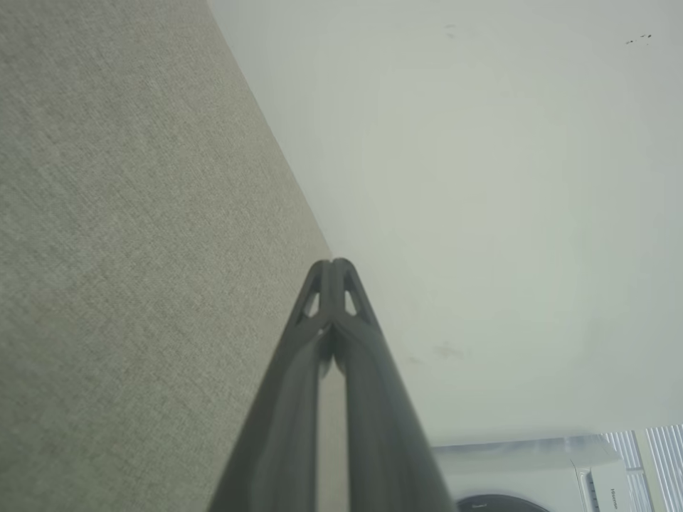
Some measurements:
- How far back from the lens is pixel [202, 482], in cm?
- 20.0cm
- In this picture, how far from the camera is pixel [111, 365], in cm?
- 16.5cm
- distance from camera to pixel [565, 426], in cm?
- 111.1cm
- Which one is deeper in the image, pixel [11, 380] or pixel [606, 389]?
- pixel [606, 389]
